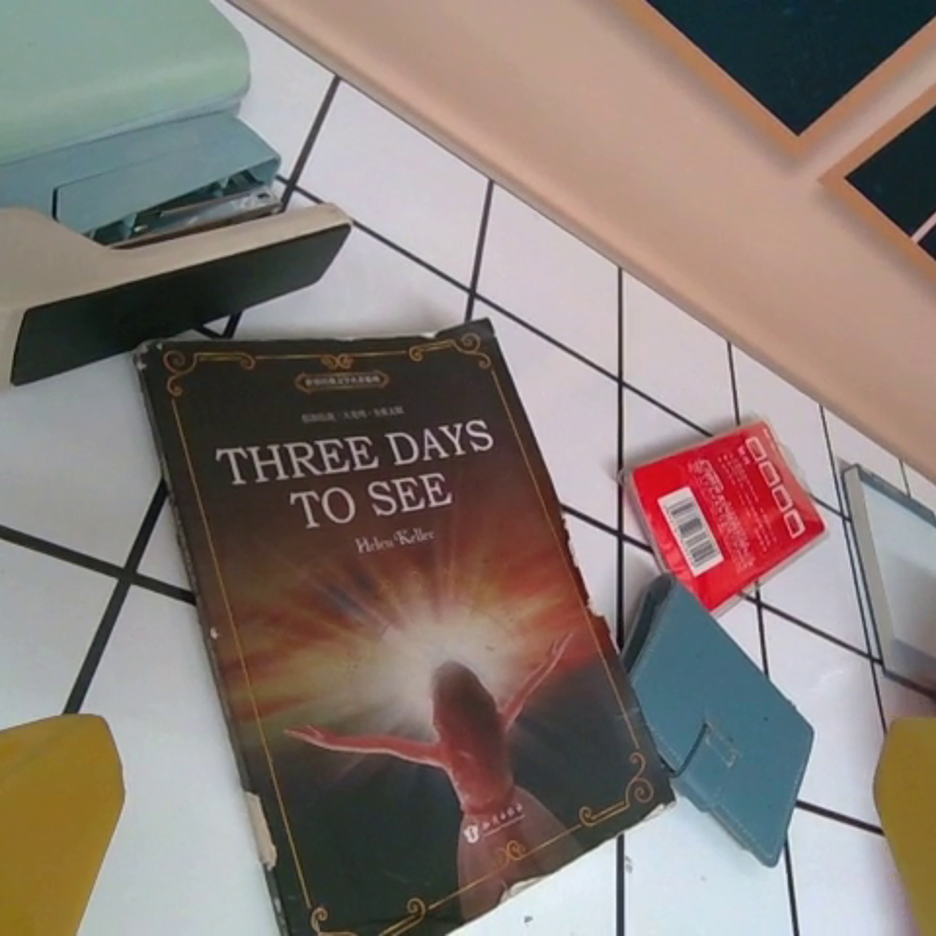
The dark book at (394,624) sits 26.4 cm from the camera.
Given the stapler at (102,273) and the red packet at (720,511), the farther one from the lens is the red packet.
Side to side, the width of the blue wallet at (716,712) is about 10.4 cm.
